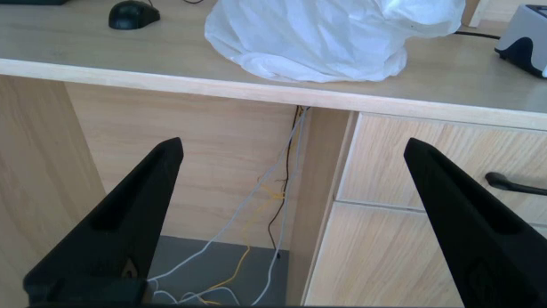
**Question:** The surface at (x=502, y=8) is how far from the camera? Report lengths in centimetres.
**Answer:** 61.9

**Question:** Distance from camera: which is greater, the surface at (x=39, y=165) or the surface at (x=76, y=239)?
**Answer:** surface at (x=39, y=165)

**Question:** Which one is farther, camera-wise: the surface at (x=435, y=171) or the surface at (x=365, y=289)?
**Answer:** surface at (x=365, y=289)

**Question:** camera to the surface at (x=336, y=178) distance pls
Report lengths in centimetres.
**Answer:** 35.9

